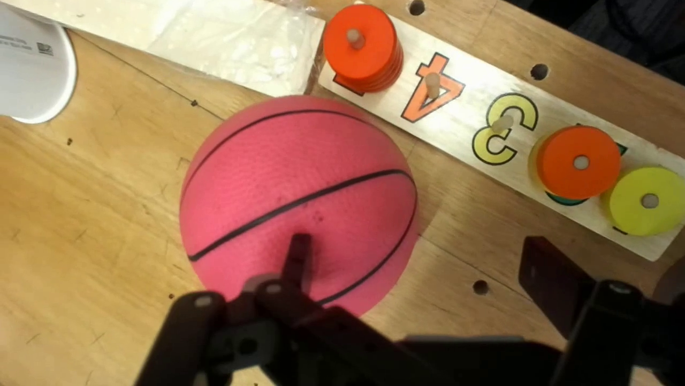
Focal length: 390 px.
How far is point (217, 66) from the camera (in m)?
0.253
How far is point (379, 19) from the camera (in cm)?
19.2
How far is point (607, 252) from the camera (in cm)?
22.9
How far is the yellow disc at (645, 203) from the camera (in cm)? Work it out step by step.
Actual size ≈ 3.6 cm
Opposite edges: (645, 166), (645, 236)
Size in the image = 236 - 166 = 70 px
Depth = focal length × actual size / size in the image = 390 × 3.6 / 70 = 20.1 cm
